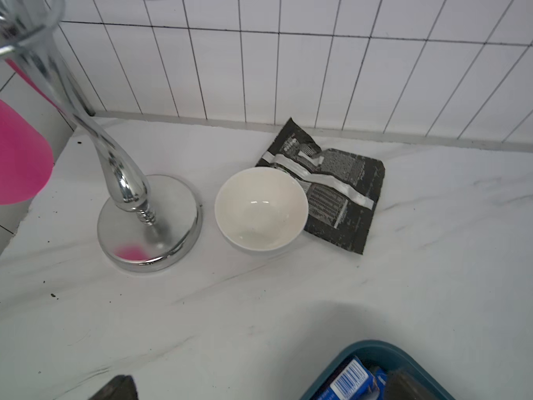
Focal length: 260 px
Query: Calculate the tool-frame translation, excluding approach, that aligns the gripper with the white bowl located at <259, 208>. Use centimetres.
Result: 1.2 cm to the right, then 5.3 cm down
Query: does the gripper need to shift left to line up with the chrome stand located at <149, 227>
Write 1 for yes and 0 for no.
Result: 1
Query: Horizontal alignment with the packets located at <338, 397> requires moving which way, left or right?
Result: Right
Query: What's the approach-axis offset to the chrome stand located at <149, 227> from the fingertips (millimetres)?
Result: 269 mm
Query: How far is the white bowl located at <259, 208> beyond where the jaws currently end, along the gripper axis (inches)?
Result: 11.5 in
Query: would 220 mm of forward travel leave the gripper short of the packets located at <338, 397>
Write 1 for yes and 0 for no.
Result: 0
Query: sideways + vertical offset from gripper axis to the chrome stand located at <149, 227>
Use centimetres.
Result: 14.3 cm to the left, then 6.9 cm down
